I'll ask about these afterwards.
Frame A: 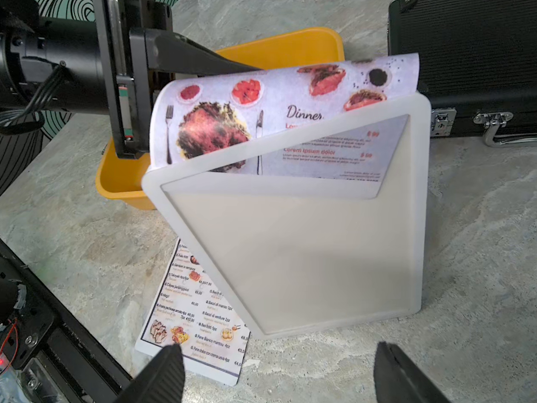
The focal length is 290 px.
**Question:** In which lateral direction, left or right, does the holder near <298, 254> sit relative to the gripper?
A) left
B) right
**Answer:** B

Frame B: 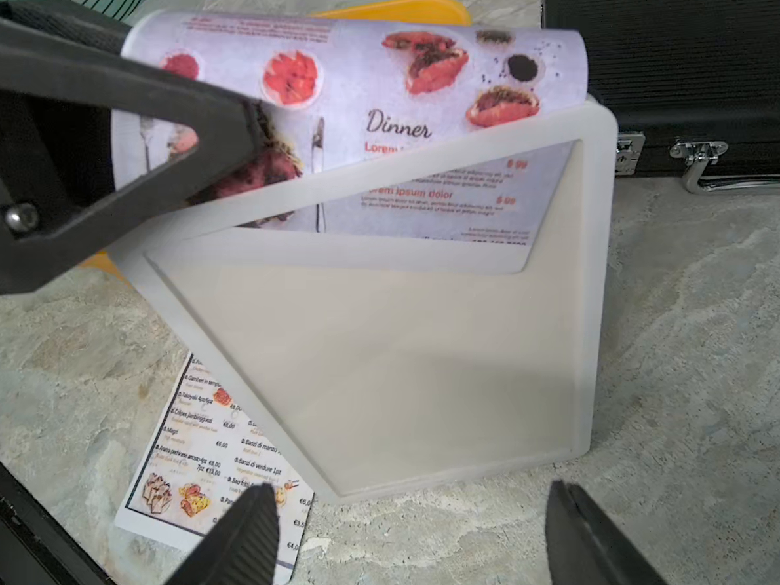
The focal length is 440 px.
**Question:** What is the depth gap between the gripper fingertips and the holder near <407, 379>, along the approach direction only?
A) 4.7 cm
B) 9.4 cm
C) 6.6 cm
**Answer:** B

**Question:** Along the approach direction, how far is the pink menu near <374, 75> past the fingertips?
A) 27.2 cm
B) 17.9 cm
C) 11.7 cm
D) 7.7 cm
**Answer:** D

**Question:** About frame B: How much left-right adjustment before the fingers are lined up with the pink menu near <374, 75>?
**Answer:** Left 0.9 cm.

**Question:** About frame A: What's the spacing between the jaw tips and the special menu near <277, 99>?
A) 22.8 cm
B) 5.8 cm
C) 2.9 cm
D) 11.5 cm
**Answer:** D

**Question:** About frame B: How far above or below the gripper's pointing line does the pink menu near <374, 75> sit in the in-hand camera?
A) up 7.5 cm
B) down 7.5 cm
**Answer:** A

